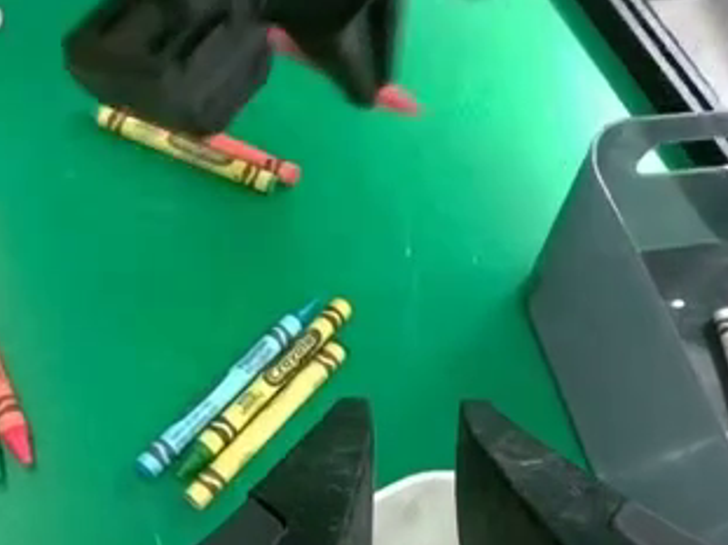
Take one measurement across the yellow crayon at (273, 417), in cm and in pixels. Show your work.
True span ≈ 7.7 cm
Endpoints: (189, 502), (341, 350)
Apparent span = √((341 - 189)² + (502 - 350)²) = 215 px
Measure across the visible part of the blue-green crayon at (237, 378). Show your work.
True span ≈ 9.0 cm
Endpoints: (143, 473), (313, 302)
Apparent span = √((313 - 143)² + (473 - 302)²) = 241 px
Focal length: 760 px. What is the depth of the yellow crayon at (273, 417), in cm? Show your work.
Depth = focal length × true span / apparent span = 760 × 7.7 / 215 = 27.2 cm
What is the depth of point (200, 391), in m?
0.272
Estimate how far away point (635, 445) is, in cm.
25.2
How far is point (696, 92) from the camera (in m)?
0.385
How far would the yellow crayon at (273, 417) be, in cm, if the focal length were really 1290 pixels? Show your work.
Depth = focal length × true span / apparent span = 1290 × 7.7 / 215 = 46.2 cm
